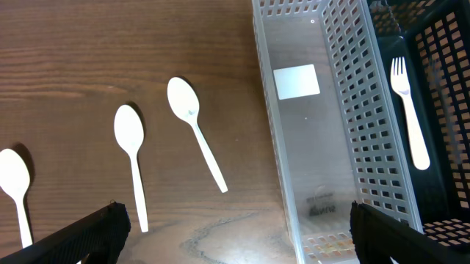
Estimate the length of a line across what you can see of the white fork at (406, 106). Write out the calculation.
Real size: about 16.2 cm
Edges: (394, 58), (422, 170)
Apparent size = sqrt((422 - 394)^2 + (170 - 58)^2) = 115 px
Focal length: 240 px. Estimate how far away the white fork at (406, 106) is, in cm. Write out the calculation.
Depth = focal length * real size / apparent size = 240 * 16.2 / 115 = 33.8 cm
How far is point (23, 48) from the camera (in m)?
0.341
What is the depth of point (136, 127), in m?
0.322
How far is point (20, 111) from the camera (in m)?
0.327
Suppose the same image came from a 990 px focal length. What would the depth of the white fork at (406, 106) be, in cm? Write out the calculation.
Depth = focal length * real size / apparent size = 990 * 16.2 / 115 = 139.5 cm
